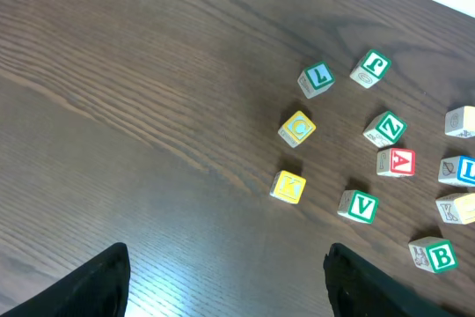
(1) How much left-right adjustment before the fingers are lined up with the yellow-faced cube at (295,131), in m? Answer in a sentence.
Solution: The TCP must translate sideways to align with the yellow-faced cube at (295,131), by 0.081 m right.
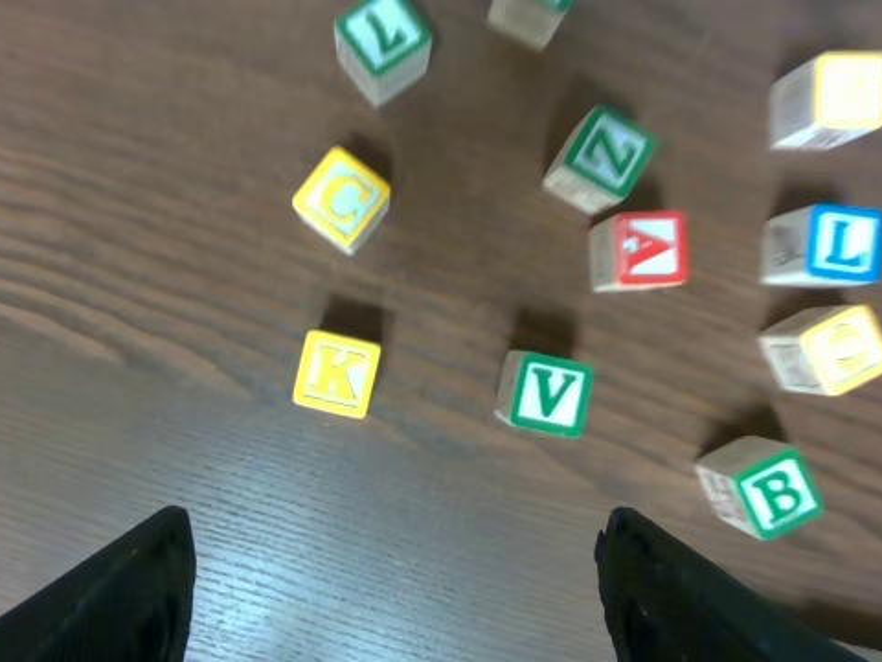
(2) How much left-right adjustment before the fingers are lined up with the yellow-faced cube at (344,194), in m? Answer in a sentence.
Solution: The TCP must translate sideways to align with the yellow-faced cube at (344,194), by 0.019 m left.
